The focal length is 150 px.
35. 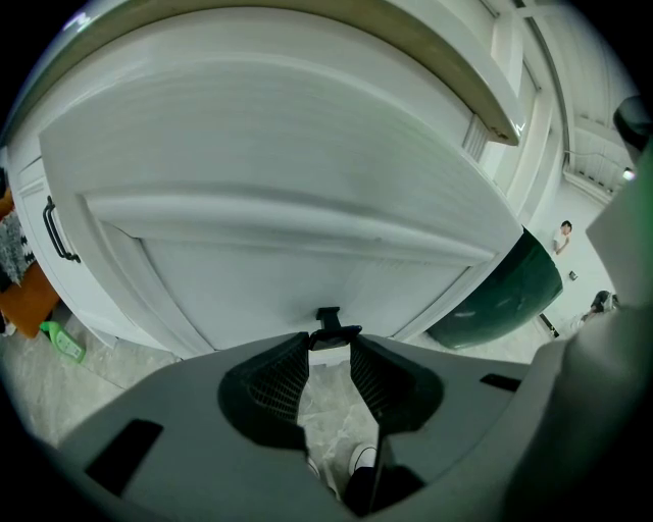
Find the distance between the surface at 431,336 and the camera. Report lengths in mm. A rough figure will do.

698mm

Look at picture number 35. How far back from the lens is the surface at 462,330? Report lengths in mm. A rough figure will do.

559mm

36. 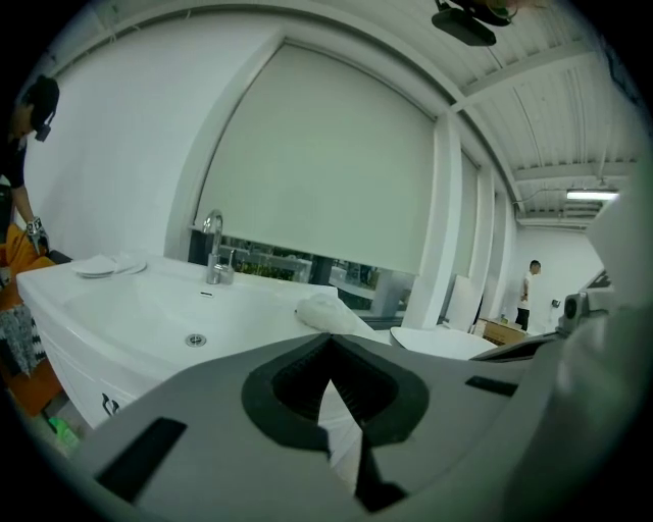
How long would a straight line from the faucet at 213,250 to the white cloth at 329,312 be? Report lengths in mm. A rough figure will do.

437mm

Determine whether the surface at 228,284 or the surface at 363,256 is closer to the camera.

The surface at 228,284

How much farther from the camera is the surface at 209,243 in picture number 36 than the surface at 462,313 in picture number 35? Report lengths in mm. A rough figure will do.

237mm

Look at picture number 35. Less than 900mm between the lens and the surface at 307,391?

Yes

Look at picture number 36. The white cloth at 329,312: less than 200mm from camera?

No

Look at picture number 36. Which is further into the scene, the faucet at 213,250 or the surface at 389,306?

The surface at 389,306

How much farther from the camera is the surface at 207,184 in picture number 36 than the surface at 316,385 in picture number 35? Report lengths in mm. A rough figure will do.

174mm

